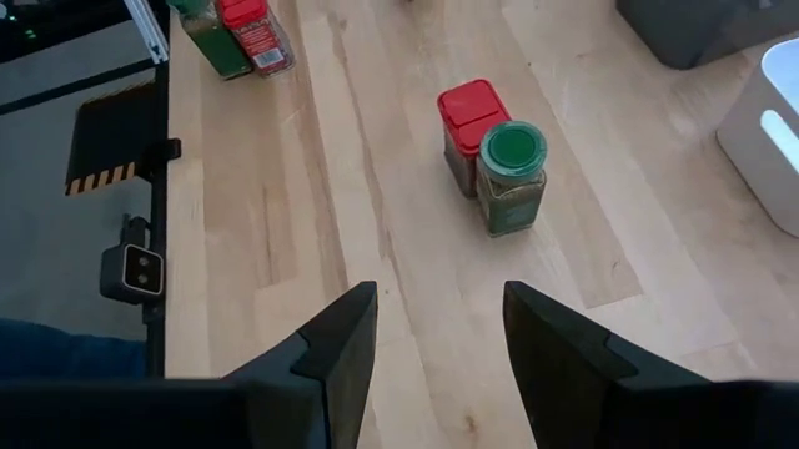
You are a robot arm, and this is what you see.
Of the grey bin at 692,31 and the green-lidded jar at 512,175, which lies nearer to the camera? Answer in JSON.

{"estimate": "green-lidded jar"}

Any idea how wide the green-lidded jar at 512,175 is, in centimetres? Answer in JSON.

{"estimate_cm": 4.8}

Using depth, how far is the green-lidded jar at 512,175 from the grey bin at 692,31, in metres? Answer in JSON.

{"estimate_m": 0.255}

